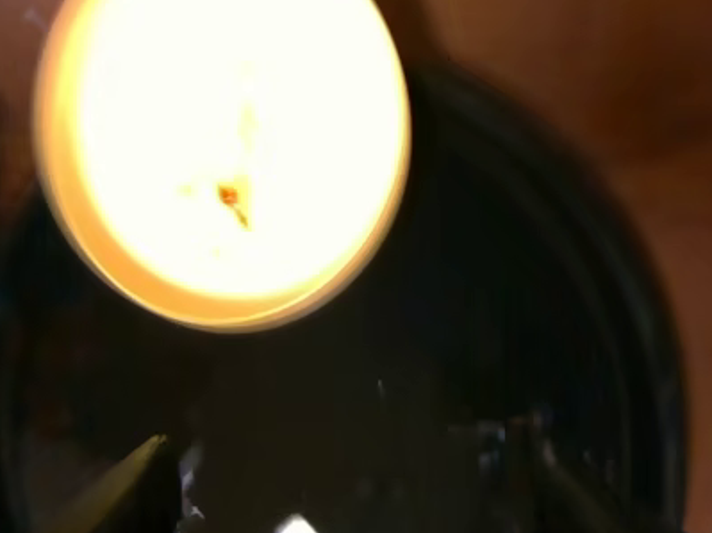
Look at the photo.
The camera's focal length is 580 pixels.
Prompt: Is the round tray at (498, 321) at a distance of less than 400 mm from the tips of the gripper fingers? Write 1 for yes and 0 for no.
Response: 1

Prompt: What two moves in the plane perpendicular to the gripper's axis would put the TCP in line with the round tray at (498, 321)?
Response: 73 mm right / 56 mm down

